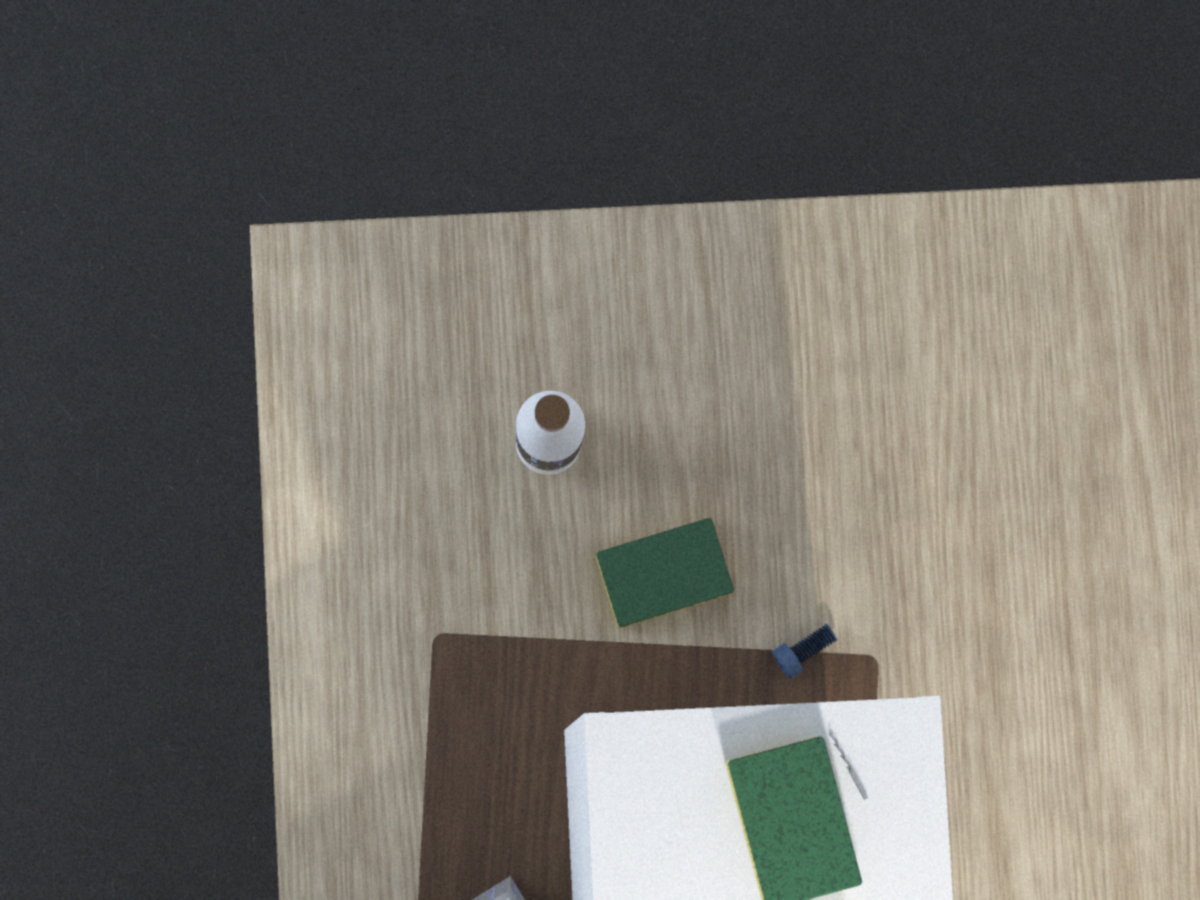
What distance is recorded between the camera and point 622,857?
6.661 ft

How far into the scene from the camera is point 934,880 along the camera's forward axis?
2.03 meters

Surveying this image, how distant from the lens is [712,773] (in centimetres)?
203.8

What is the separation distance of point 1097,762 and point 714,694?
0.35 meters

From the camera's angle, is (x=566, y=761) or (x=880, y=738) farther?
(x=566, y=761)

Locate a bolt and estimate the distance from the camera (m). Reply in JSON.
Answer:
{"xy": [802, 650], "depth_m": 2.737}

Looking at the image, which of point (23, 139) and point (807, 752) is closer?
point (807, 752)

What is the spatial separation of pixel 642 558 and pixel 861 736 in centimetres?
71.5

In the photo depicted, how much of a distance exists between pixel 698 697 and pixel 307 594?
0.37m

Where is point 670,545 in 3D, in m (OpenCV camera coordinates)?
(0.064, 0.086, 2.741)

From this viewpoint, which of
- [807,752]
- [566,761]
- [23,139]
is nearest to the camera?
[807,752]

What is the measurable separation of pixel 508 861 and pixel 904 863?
2.494ft

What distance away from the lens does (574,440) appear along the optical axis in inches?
103.34

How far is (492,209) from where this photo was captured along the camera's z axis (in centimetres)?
374.9

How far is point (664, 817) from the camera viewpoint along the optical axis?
2.03 metres

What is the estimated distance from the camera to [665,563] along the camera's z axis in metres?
2.74

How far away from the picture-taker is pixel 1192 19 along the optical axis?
3.80 meters

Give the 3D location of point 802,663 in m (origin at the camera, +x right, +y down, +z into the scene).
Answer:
(0.184, 0.193, 2.744)
